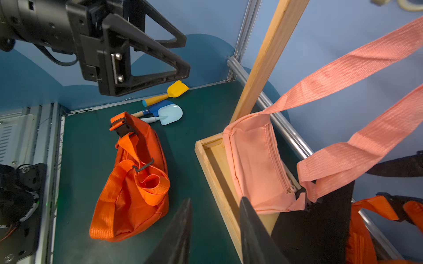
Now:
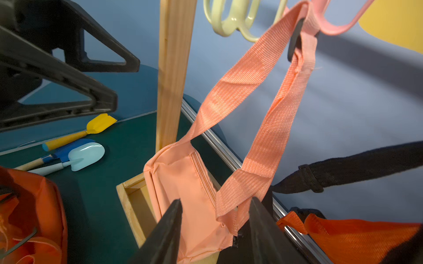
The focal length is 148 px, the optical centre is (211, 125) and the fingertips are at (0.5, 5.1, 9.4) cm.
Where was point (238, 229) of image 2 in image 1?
[319, 196]
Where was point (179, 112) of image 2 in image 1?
[263, 85]
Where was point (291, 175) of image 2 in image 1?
[401, 159]
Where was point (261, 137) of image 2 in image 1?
[393, 114]
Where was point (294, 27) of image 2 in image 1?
out of view
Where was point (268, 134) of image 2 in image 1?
[405, 112]
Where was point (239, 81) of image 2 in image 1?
[374, 56]
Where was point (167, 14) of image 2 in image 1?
out of view
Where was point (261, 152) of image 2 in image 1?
[382, 129]
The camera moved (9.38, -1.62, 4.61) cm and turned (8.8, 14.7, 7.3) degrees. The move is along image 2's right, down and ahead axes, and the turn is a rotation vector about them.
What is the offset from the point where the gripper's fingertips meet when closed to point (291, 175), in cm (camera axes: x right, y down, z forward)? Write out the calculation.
Match in image 1: (401, 159)
Lens distortion: small
With the camera's turn undone = (401, 159) rotated by (-8.8, -14.7, -7.3) degrees = (331, 155)
Shift in x = 331 - 291 = 40 px
Pixels from centre = 331 - 211 = 120 px
Depth = (focal length · move right - pixels from centre · move ahead) / shift = (148 · 9.38 - 120 · 4.61) / 40 = (1388.24 - 553.2) / 40 = 835.04 / 40 = 20.9 cm
Right of the camera ≈ 11.4 cm
Down from the camera ≈ 6.7 cm
Offset = (right, down, depth) - fingertips = (11.4, 6.7, 20.9) - (0.5, 5.1, 9.4) = (10.9, 1.6, 11.5) cm
Between the fingers? no
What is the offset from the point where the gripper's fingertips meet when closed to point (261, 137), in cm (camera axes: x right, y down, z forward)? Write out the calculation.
Match in image 1: (393, 114)
Lens distortion: small
With the camera's turn undone = (393, 114) rotated by (-8.8, -14.7, -7.3) degrees = (318, 121)
Shift in x = 318 - 261 = 57 px
Pixels from centre = 318 - 211 = 107 px
Depth = (focal length · move right - pixels from centre · move ahead) / shift = (148 · 9.38 - 107 · 4.61) / 57 = (1388.24 - 493.27) / 57 = 894.97 / 57 = 15.7 cm
Right of the camera = (x - centre x) · depth / focal length = (261 - 211) · 15.7 / 148 = 5.3 cm
Down from the camera = (y - centre y) · depth / focal length = (137 - 125) · 15.7 / 148 = 1.3 cm
Offset = (right, down, depth) - fingertips = (5.3, 1.3, 15.7) - (0.5, 5.1, 9.4) = (4.8, -3.8, 6.3) cm
Between the fingers? no
